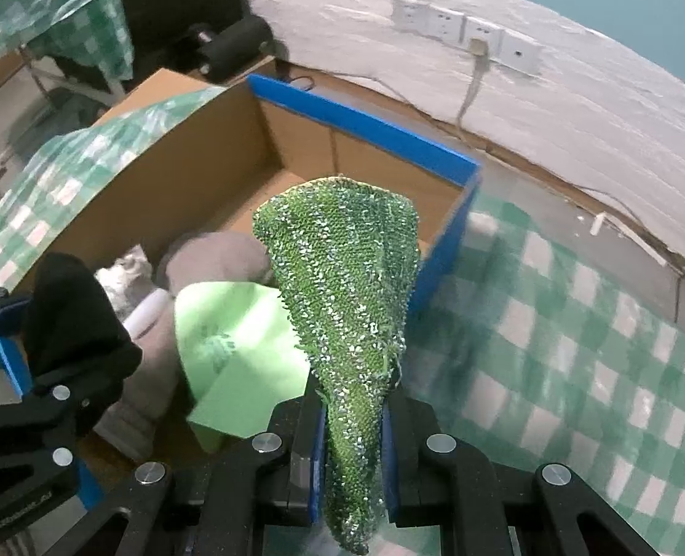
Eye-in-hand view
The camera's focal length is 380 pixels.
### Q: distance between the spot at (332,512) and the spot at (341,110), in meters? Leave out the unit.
0.26

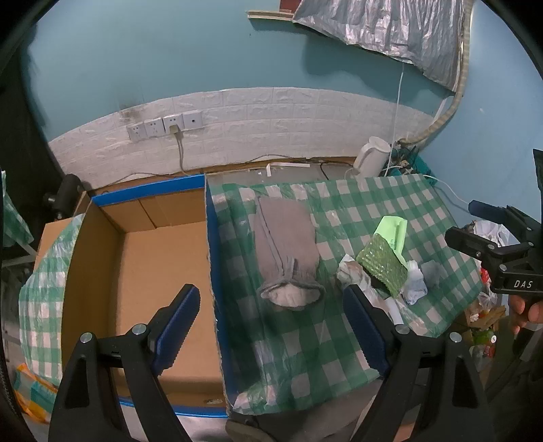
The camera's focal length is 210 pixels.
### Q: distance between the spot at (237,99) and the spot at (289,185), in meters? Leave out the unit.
0.52

